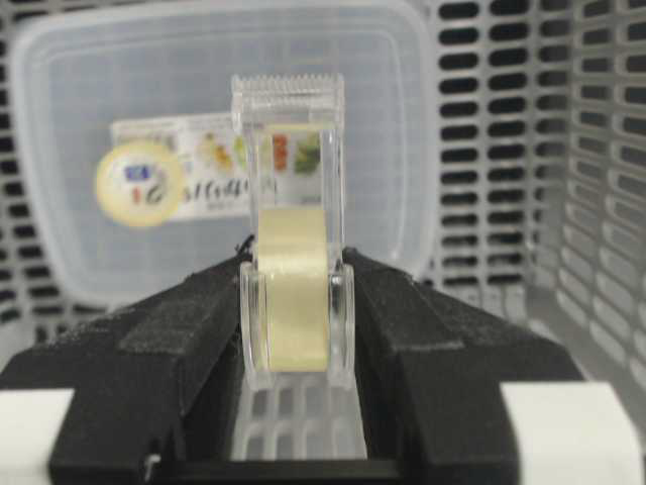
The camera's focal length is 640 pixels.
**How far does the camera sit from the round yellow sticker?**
It's 32.4 cm away.

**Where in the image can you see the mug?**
This photo doesn't show any mug.

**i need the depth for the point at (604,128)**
About 33.7 cm from the camera.

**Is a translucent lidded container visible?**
Yes

